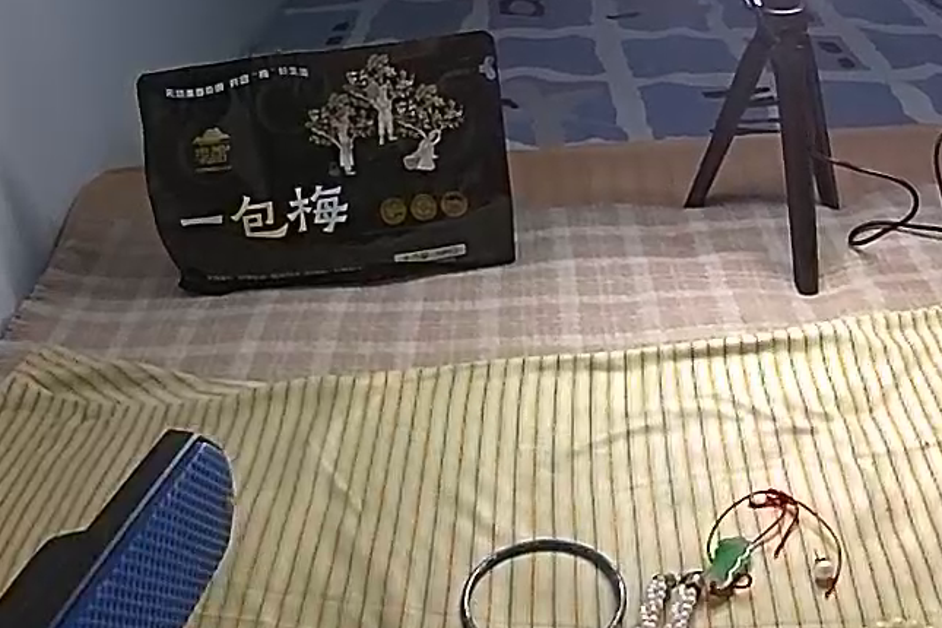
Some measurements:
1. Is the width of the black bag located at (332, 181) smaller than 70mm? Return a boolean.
false
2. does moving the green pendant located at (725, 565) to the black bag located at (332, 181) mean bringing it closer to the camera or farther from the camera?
farther
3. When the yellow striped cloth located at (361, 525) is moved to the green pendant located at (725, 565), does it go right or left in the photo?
right
